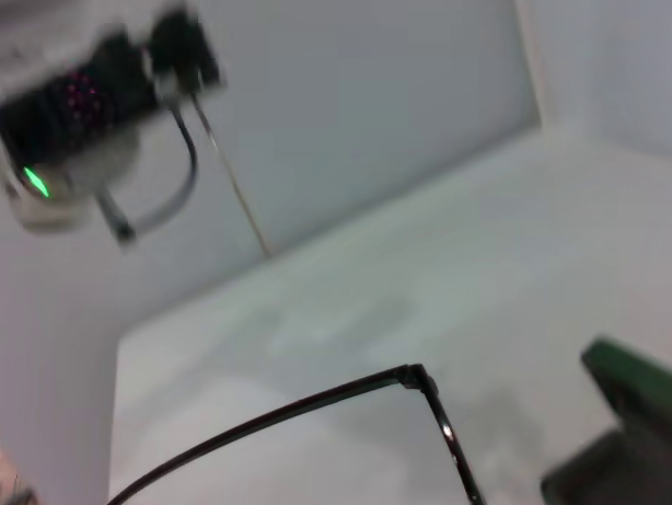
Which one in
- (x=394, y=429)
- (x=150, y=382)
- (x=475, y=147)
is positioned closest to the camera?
(x=394, y=429)

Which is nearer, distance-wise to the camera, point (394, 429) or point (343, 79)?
point (394, 429)

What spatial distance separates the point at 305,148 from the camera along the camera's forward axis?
31.55 inches

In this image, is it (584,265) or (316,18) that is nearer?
(584,265)

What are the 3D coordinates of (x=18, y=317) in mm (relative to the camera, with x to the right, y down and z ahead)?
(-362, 74, 768)

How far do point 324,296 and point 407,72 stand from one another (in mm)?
308

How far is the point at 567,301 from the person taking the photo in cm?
54.5

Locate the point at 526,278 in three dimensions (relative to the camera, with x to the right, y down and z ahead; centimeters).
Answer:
(17.1, 2.4, 59.3)

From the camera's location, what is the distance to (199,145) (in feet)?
2.526

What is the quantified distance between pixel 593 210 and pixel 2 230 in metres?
0.619

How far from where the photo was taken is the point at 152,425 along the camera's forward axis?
0.609 meters

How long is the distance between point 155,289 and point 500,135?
499 millimetres

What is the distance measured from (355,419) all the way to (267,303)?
0.229m

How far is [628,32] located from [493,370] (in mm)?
408

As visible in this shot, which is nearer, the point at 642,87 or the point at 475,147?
the point at 642,87

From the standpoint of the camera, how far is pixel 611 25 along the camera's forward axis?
2.308 feet

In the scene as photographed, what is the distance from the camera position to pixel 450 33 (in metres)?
0.809

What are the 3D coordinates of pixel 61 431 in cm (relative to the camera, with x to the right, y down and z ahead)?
(-34.8, 22.7, 85.5)

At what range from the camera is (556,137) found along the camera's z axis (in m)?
0.827

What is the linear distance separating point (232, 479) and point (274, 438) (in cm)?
4.3

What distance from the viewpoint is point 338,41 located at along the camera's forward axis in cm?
76.5

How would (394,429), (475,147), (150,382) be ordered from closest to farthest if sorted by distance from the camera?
(394,429)
(150,382)
(475,147)

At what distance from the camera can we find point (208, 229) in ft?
2.637
